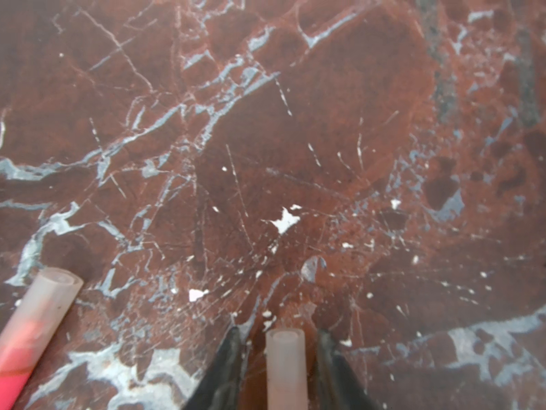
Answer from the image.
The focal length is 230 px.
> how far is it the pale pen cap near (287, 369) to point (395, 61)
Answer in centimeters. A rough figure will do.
Looks like 15 cm.
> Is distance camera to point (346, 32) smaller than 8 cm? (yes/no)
No
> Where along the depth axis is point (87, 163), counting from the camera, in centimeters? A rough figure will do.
The depth is 11 cm.
